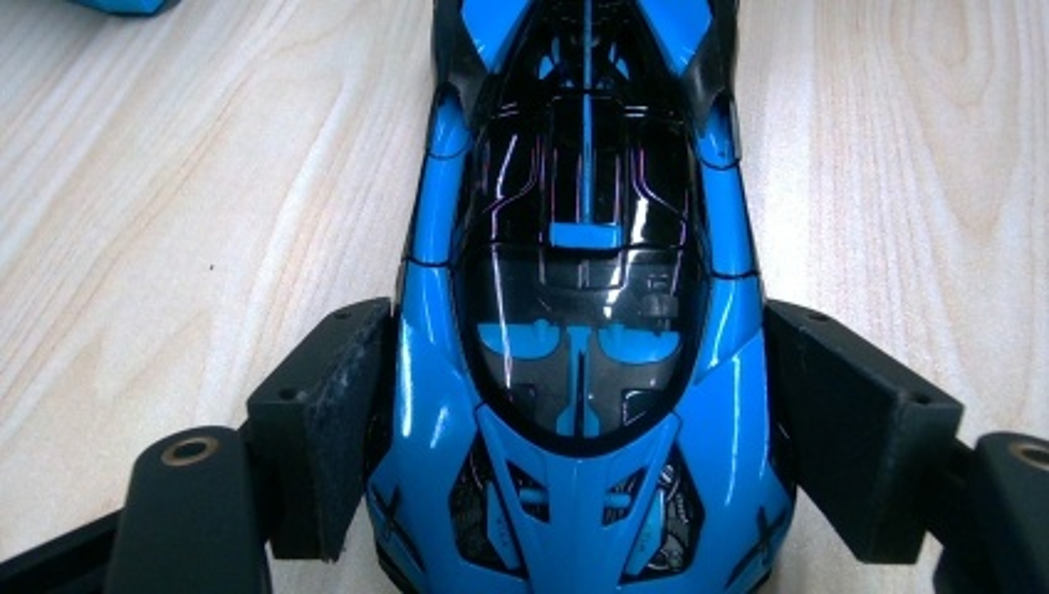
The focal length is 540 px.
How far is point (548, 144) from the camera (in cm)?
8.6
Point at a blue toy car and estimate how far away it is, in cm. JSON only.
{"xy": [580, 473], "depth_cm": 7.2}
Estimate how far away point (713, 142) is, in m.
0.088
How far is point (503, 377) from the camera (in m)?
0.077
